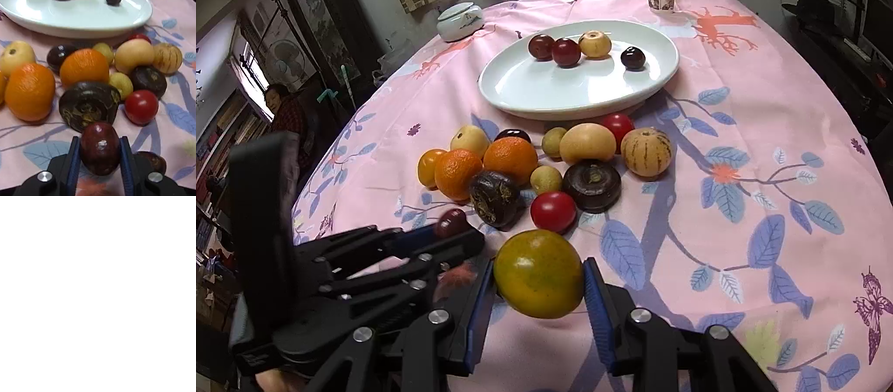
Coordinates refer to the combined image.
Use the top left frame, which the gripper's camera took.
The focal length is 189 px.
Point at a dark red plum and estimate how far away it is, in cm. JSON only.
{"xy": [99, 152], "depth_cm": 10.1}
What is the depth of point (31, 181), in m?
0.073
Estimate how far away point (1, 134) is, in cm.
13.8
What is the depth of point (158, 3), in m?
0.373
